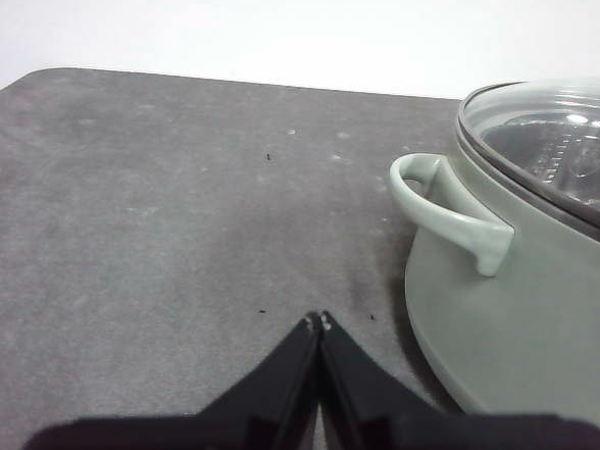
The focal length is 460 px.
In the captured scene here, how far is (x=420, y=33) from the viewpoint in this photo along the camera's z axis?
72.1 cm

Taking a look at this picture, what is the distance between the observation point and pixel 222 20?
0.70 metres

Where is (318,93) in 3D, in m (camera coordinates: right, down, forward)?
(0.029, -0.200, 0.709)

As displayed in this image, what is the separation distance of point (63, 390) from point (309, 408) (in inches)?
7.49

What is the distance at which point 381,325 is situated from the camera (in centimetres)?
30.1

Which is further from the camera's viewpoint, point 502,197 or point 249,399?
point 502,197

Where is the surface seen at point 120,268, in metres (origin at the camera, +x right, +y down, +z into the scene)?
(-0.126, 0.031, 0.332)

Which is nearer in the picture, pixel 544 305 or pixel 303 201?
pixel 544 305

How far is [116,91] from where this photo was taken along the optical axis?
0.65 metres

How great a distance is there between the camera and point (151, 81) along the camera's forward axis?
0.70 metres

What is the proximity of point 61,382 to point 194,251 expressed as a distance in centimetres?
13.0

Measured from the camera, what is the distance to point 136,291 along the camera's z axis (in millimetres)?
313

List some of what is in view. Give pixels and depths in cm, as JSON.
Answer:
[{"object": "lid", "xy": [565, 141], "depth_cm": 32.0}]

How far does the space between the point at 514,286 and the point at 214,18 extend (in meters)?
0.64

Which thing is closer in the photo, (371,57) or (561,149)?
(561,149)

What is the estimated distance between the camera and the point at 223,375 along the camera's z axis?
26.0 centimetres

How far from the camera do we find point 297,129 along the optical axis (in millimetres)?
581

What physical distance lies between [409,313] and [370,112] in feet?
1.41
